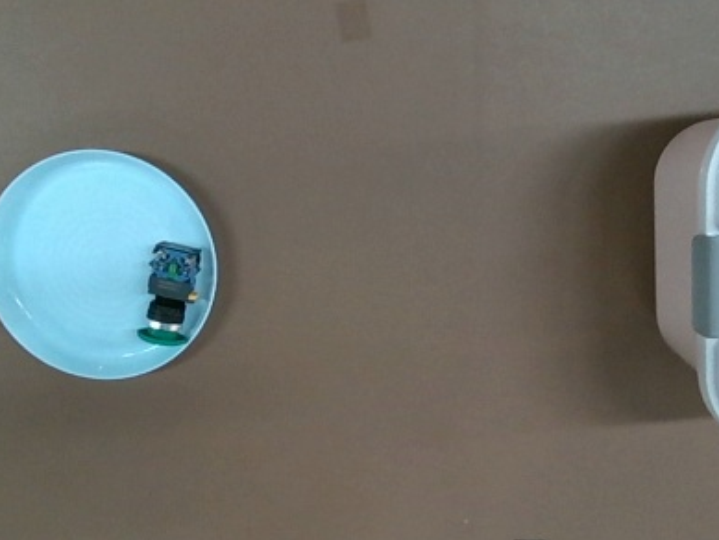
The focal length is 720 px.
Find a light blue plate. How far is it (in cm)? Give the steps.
Pixel: (74, 230)
Edges: (98, 150), (98, 378)
Size in pixels = 378 - 150 = 228 px
True size ~ 18.3 cm
Distance from the camera = focal length * true size / size in pixels = 720 * 18.3 / 228 = 57.8 cm
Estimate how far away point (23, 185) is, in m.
0.554
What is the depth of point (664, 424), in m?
0.619
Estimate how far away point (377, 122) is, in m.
0.562
